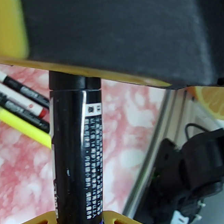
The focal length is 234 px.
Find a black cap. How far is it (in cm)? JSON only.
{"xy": [74, 81], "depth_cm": 5.8}
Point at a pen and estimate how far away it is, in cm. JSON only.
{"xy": [77, 150], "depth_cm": 6.0}
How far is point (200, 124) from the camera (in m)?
0.54
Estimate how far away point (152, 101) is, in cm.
48.8
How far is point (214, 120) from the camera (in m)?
0.58
